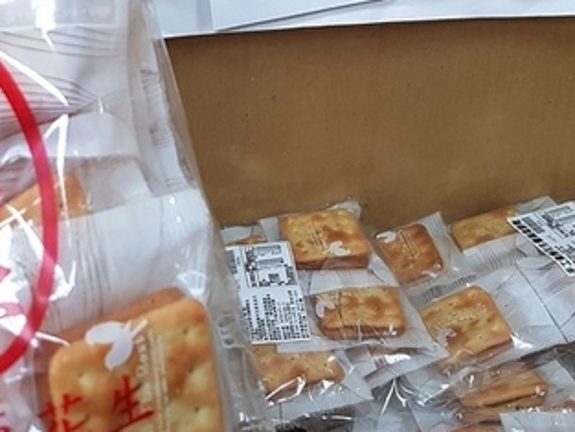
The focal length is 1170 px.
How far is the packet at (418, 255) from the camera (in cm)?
76.8
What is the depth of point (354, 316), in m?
0.721
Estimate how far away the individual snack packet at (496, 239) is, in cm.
78.5
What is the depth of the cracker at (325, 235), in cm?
76.9
